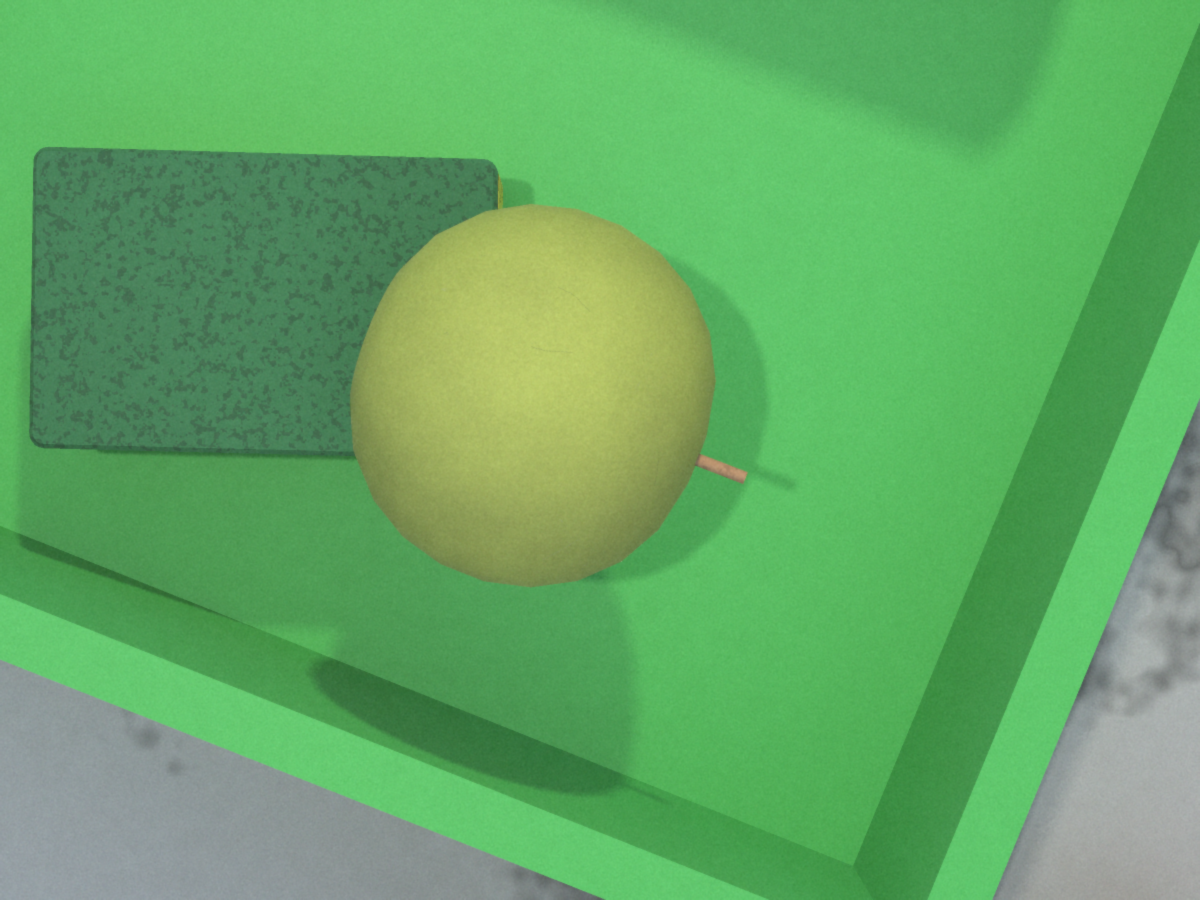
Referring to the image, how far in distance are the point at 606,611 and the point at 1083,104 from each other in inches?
6.48

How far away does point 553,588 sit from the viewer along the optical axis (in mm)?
468

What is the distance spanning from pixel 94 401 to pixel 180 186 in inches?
1.96

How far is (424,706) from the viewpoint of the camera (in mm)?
455

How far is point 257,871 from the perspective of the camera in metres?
0.472

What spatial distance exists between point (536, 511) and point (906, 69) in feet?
0.550

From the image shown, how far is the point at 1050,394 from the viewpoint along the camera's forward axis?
465 millimetres

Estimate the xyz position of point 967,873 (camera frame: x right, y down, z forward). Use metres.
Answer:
(0.074, 0.086, 0.400)

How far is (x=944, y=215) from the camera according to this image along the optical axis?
46.7 centimetres

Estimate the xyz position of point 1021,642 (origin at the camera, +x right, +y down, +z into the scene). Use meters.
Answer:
(0.087, 0.040, 0.407)

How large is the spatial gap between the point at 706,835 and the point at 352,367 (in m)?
0.129

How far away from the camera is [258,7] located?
0.462 meters

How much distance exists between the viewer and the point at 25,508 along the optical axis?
0.465 metres

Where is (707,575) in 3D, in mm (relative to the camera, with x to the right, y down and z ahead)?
(26, 30, 469)

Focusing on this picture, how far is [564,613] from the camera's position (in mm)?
468

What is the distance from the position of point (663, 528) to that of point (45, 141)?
171 millimetres

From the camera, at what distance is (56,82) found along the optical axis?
1.515 ft

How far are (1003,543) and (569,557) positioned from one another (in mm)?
128
